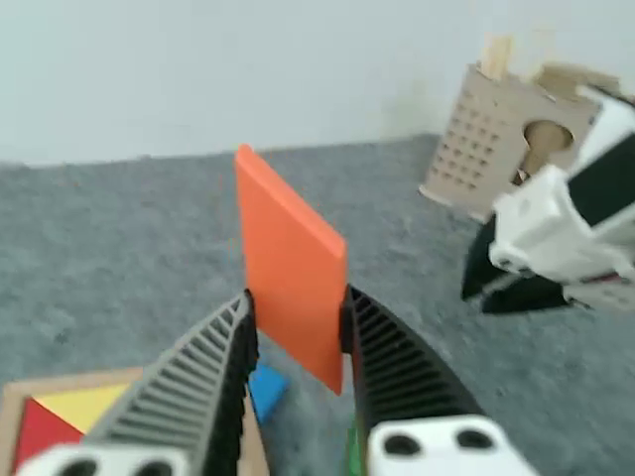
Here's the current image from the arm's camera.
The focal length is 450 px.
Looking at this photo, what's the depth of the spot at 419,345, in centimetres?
9.6 cm
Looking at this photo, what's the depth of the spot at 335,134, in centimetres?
56.6 cm
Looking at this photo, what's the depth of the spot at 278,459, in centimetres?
21.5 cm
